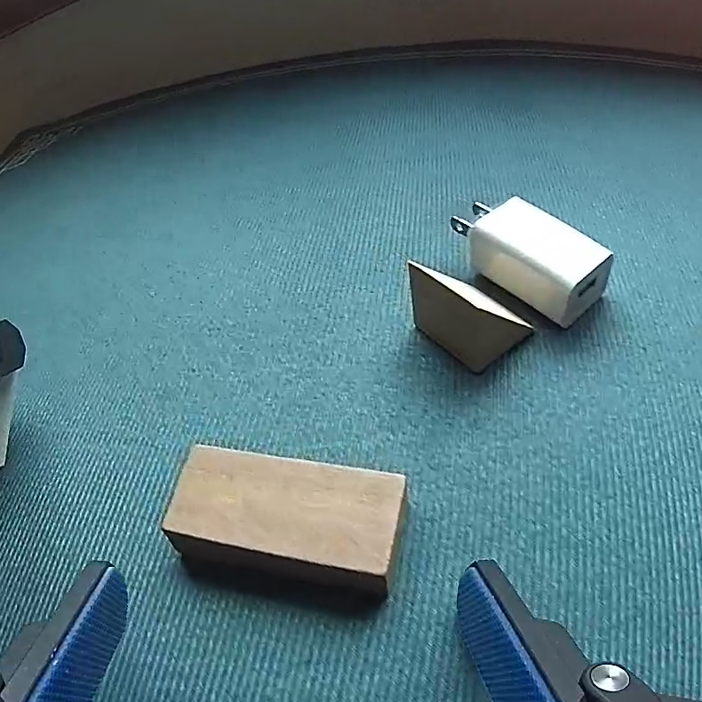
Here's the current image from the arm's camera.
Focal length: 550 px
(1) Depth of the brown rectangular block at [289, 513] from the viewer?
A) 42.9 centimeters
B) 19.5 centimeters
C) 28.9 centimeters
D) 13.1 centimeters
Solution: D
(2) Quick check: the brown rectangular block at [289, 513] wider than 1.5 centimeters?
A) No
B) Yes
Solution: B
